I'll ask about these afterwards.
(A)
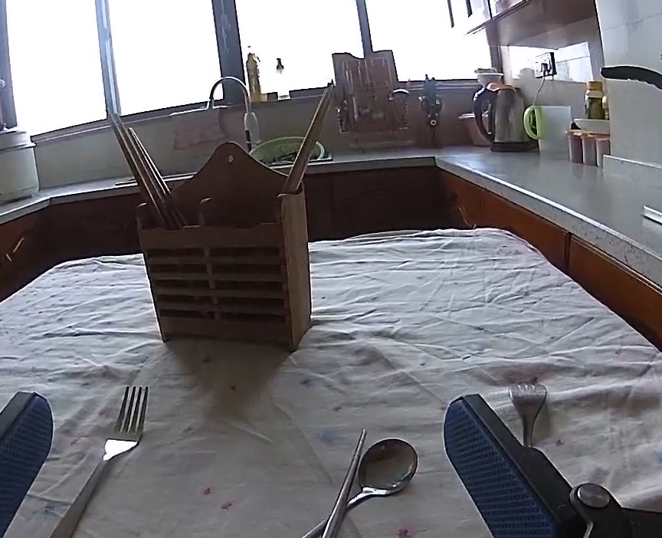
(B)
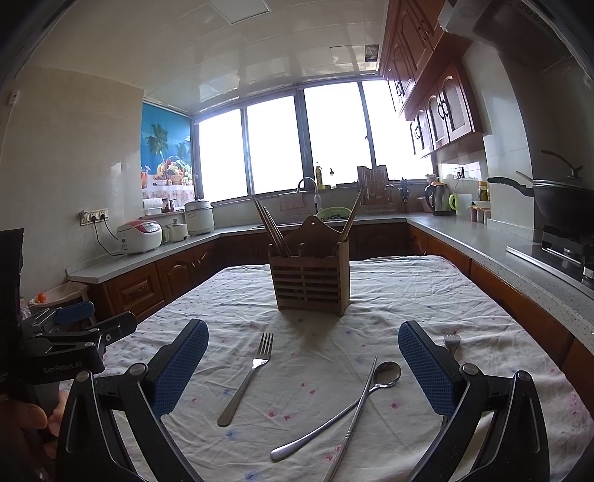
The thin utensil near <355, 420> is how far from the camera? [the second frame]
184 mm.

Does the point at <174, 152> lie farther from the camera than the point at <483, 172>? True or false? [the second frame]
True.

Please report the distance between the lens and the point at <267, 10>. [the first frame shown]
2052 mm.

